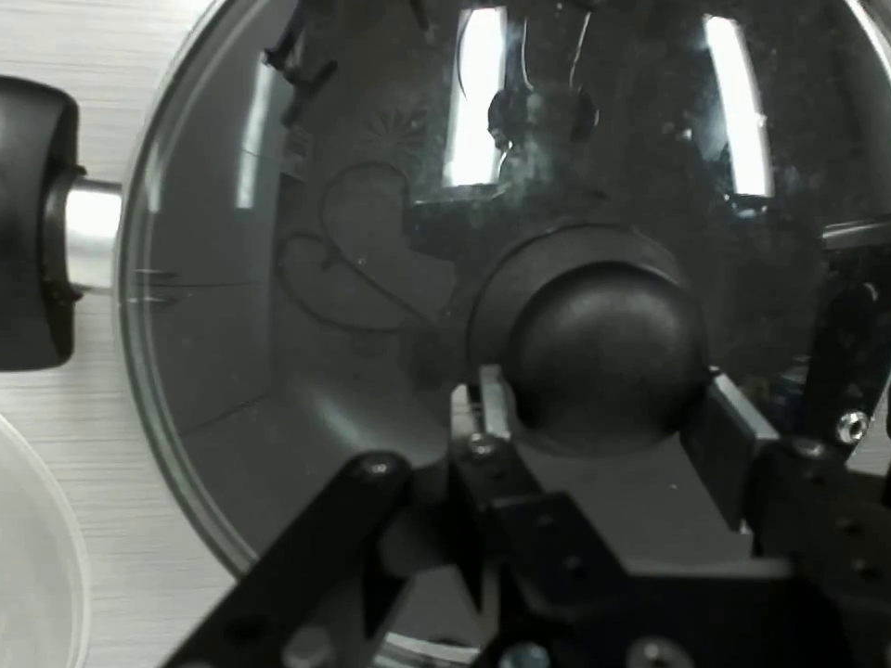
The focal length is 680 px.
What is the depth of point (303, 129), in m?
0.187
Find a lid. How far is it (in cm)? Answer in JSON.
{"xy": [445, 145], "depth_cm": 18.8}
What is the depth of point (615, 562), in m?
0.091
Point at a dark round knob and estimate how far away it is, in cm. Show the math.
Location: (605, 355)
Opposite edges: (557, 442), (656, 273)
Span in pixels = sqrt((656 - 557)^2 + (442 - 273)^2) = 196 px
Physical span ≈ 4.5 cm
Depth = focal length * physical span / span in pixels = 680 * 4.5 / 196 = 15.6 cm
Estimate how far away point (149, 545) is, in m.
0.327
